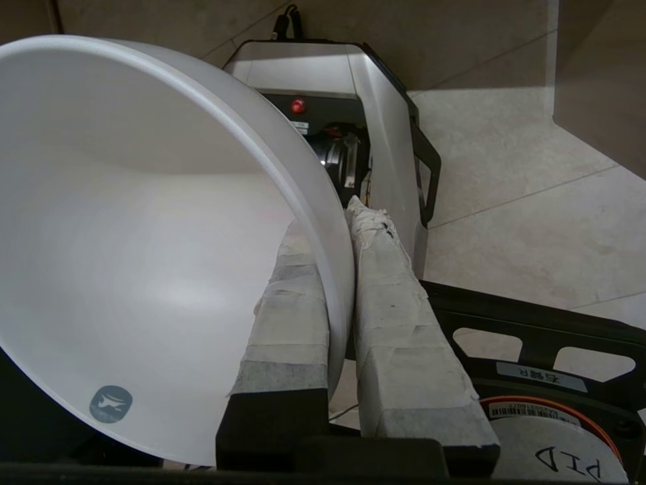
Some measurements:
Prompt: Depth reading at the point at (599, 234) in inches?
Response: 43.9in

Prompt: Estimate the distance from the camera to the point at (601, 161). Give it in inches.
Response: 41.0in

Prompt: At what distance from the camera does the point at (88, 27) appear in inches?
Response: 47.7in

